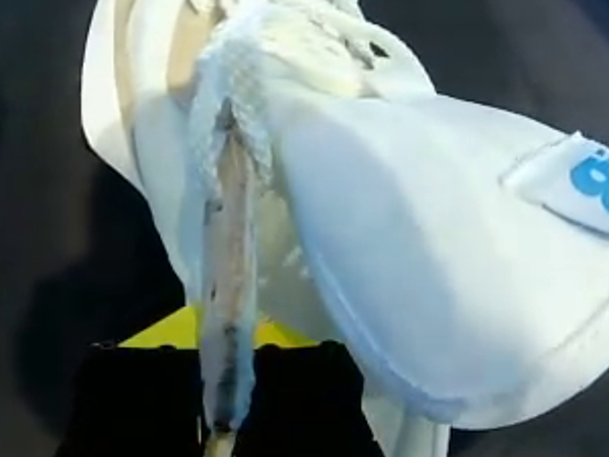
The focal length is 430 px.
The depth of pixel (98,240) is 19.1 cm.
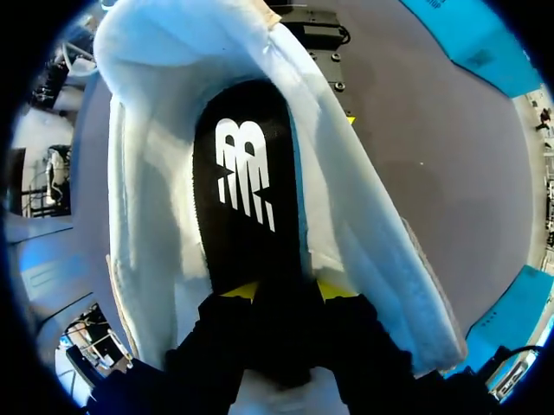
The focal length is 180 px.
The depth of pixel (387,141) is 11.8 cm.
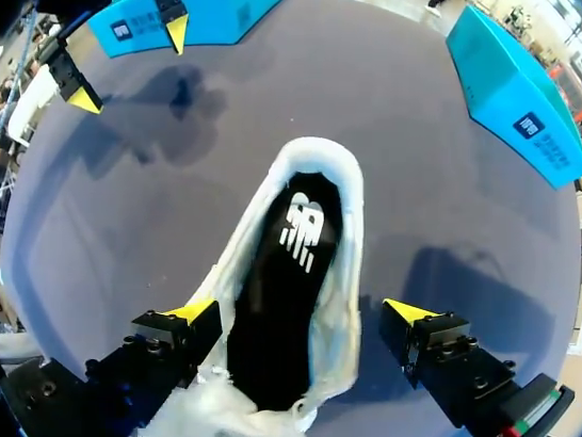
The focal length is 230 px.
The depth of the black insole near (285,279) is 16.4 cm.
